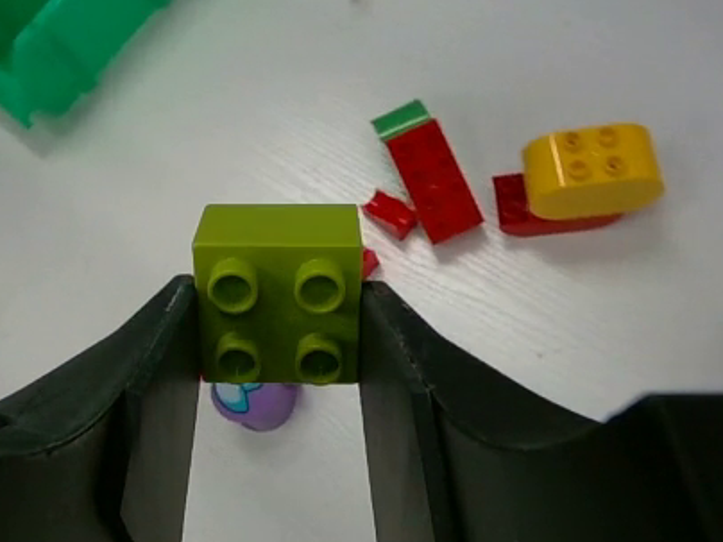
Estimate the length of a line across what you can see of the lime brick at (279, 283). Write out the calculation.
Real size ≈ 3.4 cm
Endpoints: (279, 204), (279, 381)
Apparent size = 381 - 204 = 177 px
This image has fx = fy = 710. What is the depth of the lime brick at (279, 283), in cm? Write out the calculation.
Distance from the camera = focal length * real size / apparent size = 710 * 3.4 / 177 = 13.6 cm
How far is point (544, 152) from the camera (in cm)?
34.8
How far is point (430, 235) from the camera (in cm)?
38.4
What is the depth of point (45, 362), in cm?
44.5
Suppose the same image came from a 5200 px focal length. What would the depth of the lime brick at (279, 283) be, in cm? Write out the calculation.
Distance from the camera = focal length * real size / apparent size = 5200 * 3.4 / 177 = 99.9 cm
